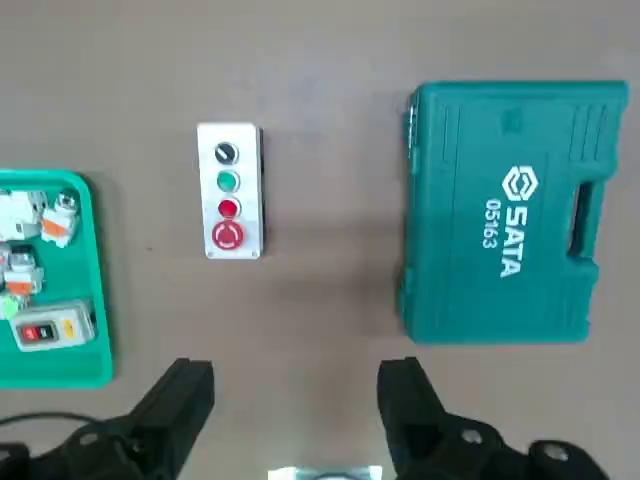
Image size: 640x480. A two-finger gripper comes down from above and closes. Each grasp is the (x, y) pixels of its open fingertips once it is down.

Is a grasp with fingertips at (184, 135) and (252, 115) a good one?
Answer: No

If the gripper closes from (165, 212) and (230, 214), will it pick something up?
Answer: No

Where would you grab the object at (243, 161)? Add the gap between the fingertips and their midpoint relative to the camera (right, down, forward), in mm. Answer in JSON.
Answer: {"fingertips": [[198, 191], [268, 191]], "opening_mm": 90, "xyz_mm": [-116, -68, 502]}

